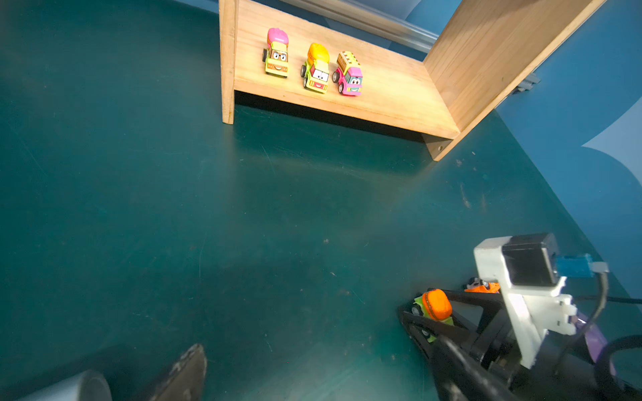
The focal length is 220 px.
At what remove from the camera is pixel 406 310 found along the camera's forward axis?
0.882 ft

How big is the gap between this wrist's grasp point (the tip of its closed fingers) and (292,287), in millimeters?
146

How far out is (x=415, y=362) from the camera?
246 millimetres

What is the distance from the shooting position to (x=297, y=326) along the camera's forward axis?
222 mm

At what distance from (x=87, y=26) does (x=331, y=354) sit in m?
0.50

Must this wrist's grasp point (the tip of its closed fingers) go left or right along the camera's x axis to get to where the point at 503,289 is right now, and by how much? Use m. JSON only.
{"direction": "right", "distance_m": 0.147}

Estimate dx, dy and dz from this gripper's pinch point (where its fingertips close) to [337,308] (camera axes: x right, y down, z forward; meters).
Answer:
(0.024, 0.038, 0.149)

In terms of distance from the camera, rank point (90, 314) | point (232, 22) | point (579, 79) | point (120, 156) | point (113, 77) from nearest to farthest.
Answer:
point (90, 314), point (232, 22), point (120, 156), point (113, 77), point (579, 79)

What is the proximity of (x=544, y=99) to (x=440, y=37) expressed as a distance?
421 mm

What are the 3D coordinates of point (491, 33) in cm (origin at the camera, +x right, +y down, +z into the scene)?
(27.0, -27.0, 34.7)

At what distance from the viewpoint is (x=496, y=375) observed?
0.17 metres

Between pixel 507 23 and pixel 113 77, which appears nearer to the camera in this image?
pixel 113 77

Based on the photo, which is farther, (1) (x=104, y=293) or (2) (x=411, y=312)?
(2) (x=411, y=312)

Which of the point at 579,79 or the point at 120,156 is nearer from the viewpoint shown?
the point at 120,156

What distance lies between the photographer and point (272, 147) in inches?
12.40

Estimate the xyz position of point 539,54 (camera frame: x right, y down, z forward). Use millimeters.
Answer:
(290, -203, 293)

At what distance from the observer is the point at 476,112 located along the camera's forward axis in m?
0.36

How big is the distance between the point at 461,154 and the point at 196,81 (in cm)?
51.9

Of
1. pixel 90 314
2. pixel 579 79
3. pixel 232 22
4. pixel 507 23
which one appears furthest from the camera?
pixel 579 79

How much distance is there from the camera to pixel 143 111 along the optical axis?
27.4cm

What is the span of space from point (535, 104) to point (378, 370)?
2.647ft

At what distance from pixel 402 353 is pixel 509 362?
9.5cm

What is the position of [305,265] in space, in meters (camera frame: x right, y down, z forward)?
(-0.012, 0.048, 0.253)

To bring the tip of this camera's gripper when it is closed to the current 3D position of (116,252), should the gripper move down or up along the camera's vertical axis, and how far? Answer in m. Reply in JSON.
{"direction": "up", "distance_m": 0.025}

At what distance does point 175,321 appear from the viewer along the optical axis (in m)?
0.19

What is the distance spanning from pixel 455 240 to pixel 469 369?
1.084 ft

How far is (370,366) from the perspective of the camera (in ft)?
0.75
